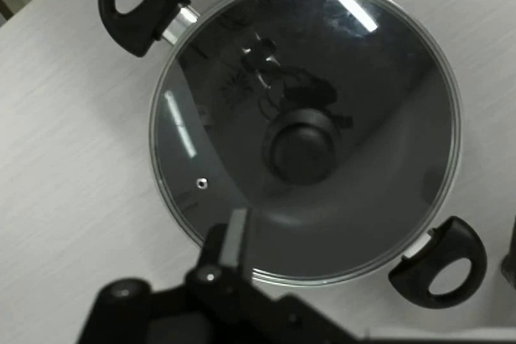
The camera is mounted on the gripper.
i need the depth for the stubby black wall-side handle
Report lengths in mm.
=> The camera is 393 millimetres from the stubby black wall-side handle.
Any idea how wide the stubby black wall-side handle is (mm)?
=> 56 millimetres, roughly.
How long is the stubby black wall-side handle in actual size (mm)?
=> It's about 82 millimetres long.
